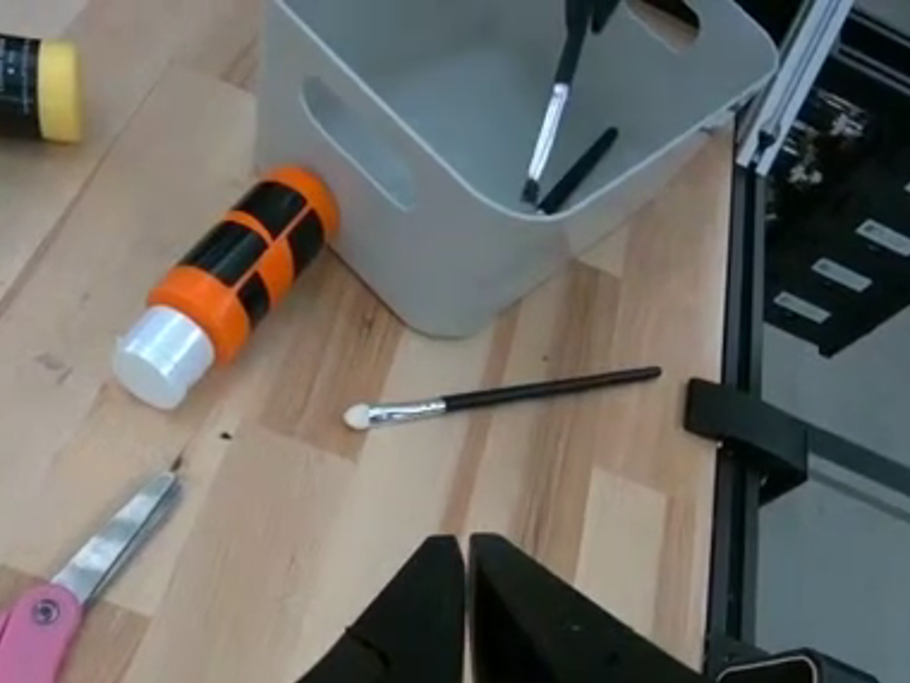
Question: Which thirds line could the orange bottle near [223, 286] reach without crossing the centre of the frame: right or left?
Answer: left

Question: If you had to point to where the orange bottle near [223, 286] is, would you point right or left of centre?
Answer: left

